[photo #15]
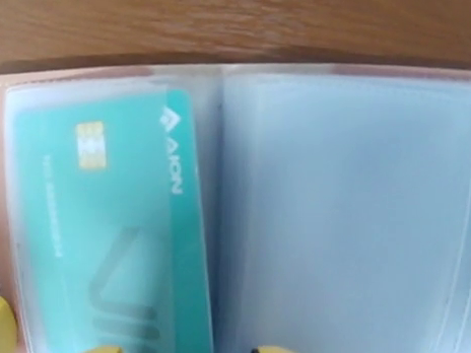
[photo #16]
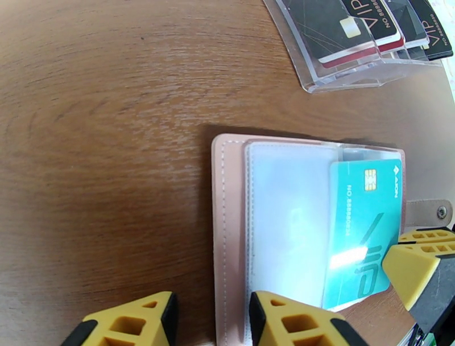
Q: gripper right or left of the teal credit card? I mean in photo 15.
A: Right
